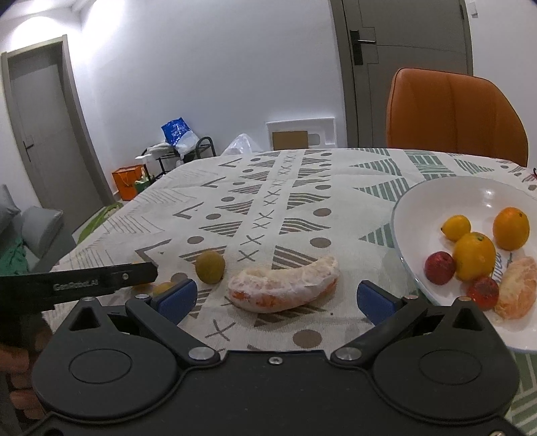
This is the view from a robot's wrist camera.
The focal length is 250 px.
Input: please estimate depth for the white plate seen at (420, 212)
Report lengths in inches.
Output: 7.8
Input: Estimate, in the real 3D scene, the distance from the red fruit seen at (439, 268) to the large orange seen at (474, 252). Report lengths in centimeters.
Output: 3.1
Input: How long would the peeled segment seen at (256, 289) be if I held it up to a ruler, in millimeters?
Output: 81
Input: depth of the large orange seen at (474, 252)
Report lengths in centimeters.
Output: 13.7
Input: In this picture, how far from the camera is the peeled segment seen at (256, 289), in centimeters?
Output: 17.2
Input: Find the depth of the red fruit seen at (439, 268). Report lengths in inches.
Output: 5.9
